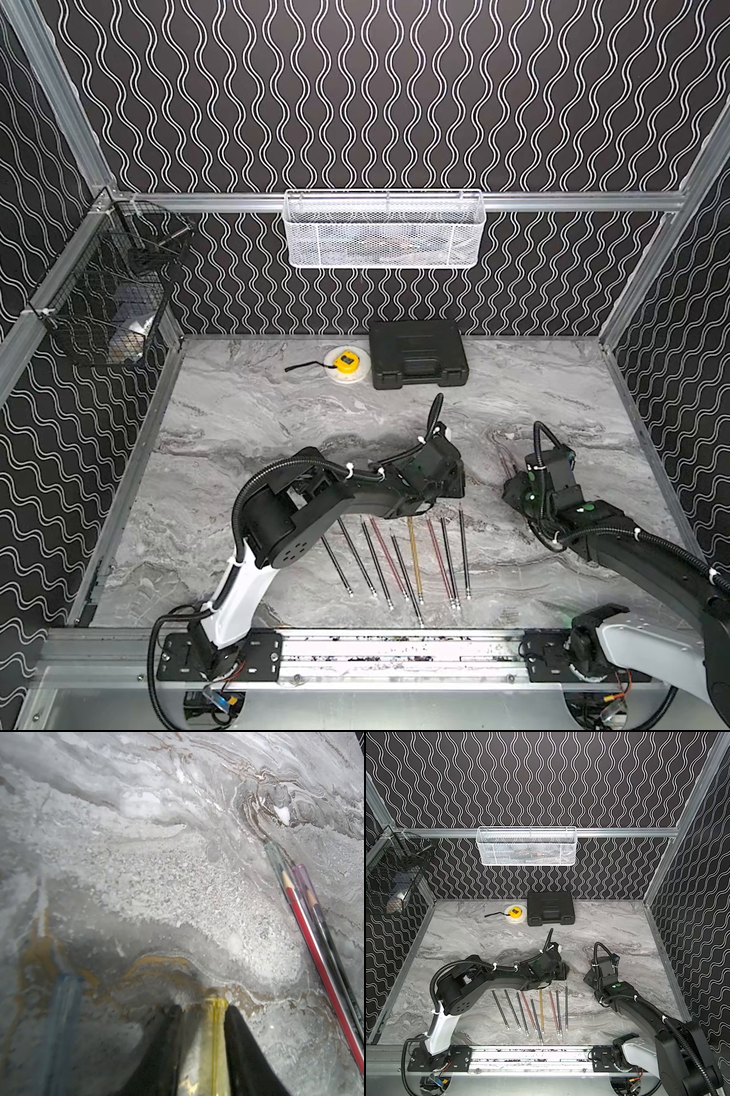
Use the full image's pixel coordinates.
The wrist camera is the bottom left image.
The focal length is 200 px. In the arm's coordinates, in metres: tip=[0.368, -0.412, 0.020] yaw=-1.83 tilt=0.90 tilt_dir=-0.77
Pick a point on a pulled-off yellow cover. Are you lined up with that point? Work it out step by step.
Pulled-off yellow cover: at (215, 1034)
Where the gripper would land if lowered vertically: (201, 1018)
Error right in the picture ≈ 0.009 m
Error up in the picture ≈ -0.007 m
Picture right, in the arm's axes = (cos(yaw), sin(yaw)) = (cos(-1.83), sin(-1.83)) = (-0.256, -0.967)
Picture up, in the arm's axes = (-sin(yaw), cos(yaw)) = (0.967, -0.256)
Move = error right × picture right + error up × picture up = 0.009 × (-0.256, -0.967) + (-0.007) × (0.967, -0.256) = (-0.009, -0.007) m
Target = tip + move = (0.368, -0.412) + (-0.009, -0.007) = (0.359, -0.419) m
Distance to move = √((-0.009)² + (-0.007)²) = 0.011 m
Lined up (within 0.02 m)? 0.011 < 0.02, so yes
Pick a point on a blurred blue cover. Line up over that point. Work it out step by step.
Blurred blue cover: at (62, 1016)
Where the gripper would land if lowered vertically: (201, 1018)
Error right in the picture ≈ -0.056 m
Error up in the picture ≈ 0.007 m
Picture right, in the arm's axes = (cos(yaw), sin(yaw)) = (cos(-1.83), sin(-1.83)) = (-0.256, -0.967)
Picture up, in the arm's axes = (-sin(yaw), cos(yaw)) = (0.967, -0.256)
Move = error right × picture right + error up × picture up = -0.056 × (-0.256, -0.967) + 0.007 × (0.967, -0.256) = (0.021, 0.052) m
Target = tip + move = (0.368, -0.412) + (0.021, 0.052) = (0.389, -0.360) m
Distance to move = √(0.021² + 0.052²) = 0.056 m
Lined up already (within 0.02 m)? 0.056 ≥ 0.02, so no
